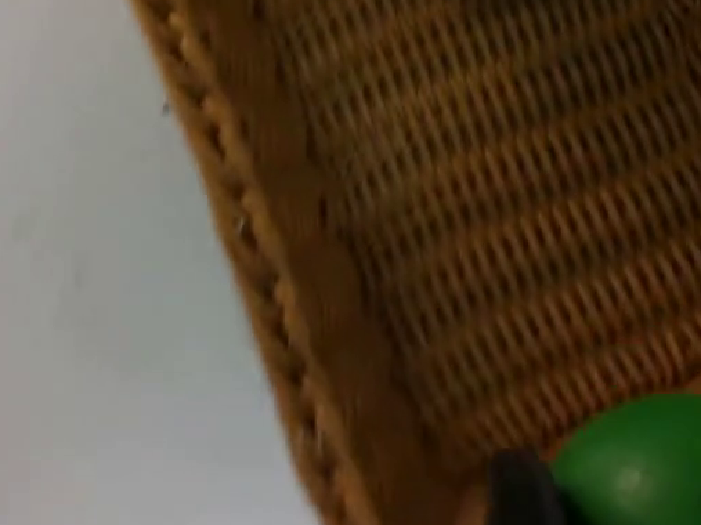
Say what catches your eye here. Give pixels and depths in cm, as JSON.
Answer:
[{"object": "green ball", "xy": [696, 489], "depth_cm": 10.0}]

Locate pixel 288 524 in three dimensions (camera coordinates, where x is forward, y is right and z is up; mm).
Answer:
(267, -20, -83)

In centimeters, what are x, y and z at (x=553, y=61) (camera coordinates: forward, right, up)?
(27.8, 6.7, 6.6)

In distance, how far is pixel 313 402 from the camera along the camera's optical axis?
0.686 ft

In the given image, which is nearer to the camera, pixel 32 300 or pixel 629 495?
pixel 629 495

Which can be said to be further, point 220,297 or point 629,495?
point 220,297

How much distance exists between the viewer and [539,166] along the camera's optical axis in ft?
0.896

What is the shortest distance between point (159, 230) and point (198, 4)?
79mm

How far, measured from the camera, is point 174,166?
28.5cm

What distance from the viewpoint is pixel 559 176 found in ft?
0.899

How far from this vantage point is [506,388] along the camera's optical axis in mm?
261

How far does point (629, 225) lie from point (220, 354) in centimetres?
13.9

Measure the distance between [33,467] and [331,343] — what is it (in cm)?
11.3

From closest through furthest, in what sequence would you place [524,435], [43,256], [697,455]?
[697,455]
[524,435]
[43,256]

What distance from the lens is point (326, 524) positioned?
203mm

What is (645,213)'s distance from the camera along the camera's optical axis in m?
0.270

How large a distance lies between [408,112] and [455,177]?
0.026m

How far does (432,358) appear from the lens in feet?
0.859
